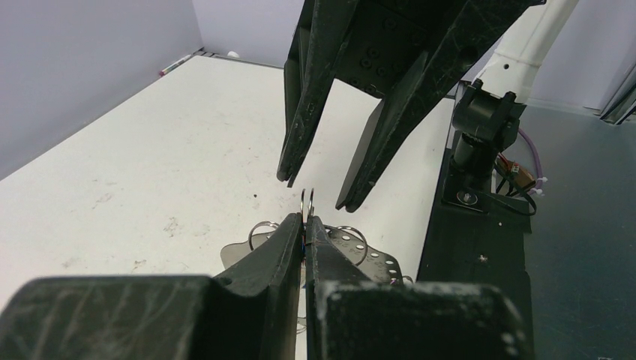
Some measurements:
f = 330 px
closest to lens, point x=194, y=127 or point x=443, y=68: Point x=443, y=68
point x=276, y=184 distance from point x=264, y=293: 48.4 cm
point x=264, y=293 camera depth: 6.1 cm
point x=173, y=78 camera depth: 82.0 cm
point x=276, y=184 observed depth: 54.1 cm
